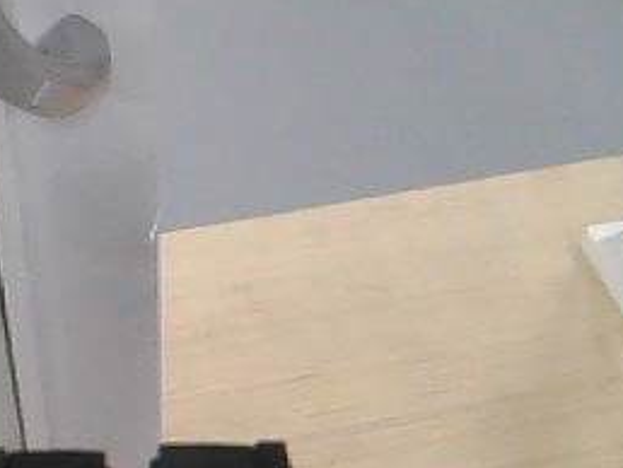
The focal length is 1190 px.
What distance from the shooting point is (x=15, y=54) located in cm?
39.4

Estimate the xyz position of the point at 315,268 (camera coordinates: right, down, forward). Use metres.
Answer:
(0.004, 0.041, 1.396)

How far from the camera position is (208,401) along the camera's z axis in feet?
4.108

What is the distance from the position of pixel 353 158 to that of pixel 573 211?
0.895ft

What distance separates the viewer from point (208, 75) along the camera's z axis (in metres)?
1.663

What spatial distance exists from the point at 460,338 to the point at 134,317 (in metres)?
0.789

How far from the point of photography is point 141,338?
607 mm

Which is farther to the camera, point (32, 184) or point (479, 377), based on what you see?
point (479, 377)

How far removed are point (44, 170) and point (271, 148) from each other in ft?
3.518

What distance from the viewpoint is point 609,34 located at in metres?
1.785

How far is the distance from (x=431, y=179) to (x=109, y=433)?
3.067 ft

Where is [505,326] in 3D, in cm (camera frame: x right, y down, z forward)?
(20.9, 10.2, 135.6)

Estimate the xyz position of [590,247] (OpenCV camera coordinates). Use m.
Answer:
(0.313, 0.015, 1.432)

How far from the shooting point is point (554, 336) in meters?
1.350

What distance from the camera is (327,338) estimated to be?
4.339 ft

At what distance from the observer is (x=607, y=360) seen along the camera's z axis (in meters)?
1.334

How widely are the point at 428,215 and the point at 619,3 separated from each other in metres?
0.574

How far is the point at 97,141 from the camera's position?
0.497 m

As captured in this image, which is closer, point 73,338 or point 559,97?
point 73,338

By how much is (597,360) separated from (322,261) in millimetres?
311

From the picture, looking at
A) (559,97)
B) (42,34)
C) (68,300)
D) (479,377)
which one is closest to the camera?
(42,34)

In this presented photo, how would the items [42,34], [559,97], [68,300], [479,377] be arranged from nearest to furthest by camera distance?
[42,34] < [68,300] < [479,377] < [559,97]
